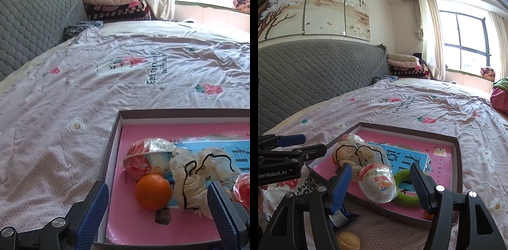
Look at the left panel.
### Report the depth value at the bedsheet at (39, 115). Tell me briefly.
About 0.376 m from the camera.

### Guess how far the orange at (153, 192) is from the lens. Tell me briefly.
It's roughly 0.183 m from the lens.

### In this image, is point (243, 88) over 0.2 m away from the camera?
yes

